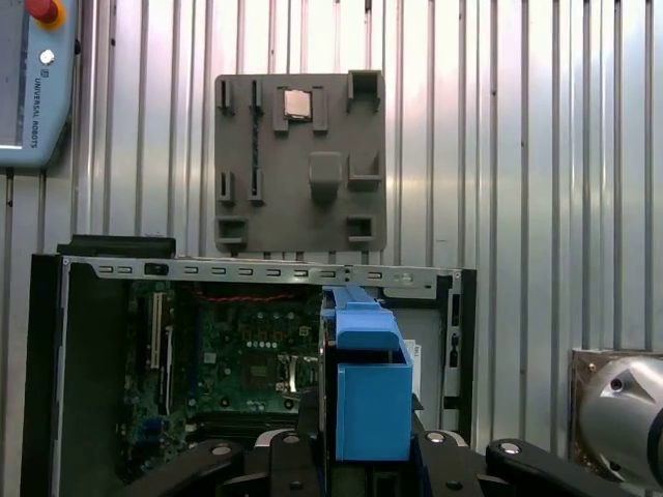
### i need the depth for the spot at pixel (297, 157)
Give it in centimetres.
Looks like 50.0 cm.

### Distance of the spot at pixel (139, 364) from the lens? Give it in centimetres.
Its depth is about 47.7 cm.

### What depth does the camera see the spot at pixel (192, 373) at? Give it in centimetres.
46.4 cm or so.

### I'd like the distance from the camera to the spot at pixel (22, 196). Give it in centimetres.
50.2 cm or so.

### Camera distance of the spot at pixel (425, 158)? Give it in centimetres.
The depth is 51.1 cm.

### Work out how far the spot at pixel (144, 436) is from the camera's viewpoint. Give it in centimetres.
Close to 47.4 cm.

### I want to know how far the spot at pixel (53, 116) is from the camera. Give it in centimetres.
Looks like 46.5 cm.

